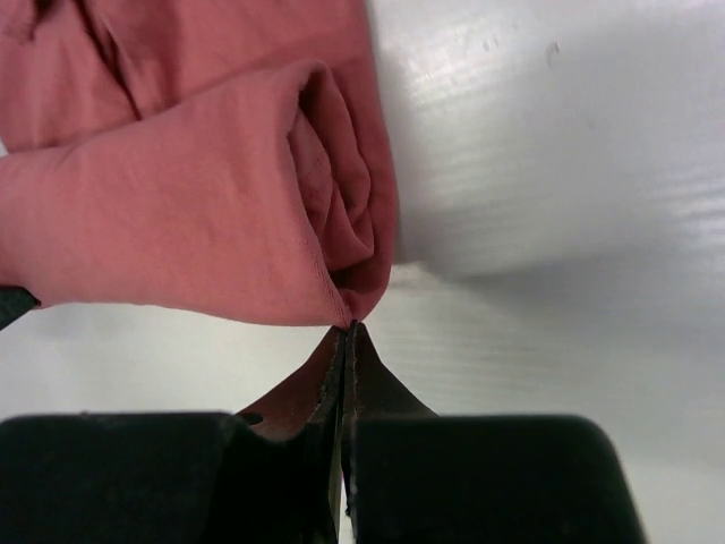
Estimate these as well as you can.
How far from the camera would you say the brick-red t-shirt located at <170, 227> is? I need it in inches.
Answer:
7.0 in.
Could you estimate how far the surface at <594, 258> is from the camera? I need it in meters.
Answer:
0.135 m.
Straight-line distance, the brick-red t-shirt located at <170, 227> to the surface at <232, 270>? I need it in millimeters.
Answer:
35 mm.
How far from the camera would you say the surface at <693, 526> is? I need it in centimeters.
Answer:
15.4 cm.
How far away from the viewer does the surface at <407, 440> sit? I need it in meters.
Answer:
0.033 m.
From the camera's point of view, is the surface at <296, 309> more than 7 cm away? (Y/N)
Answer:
Y.
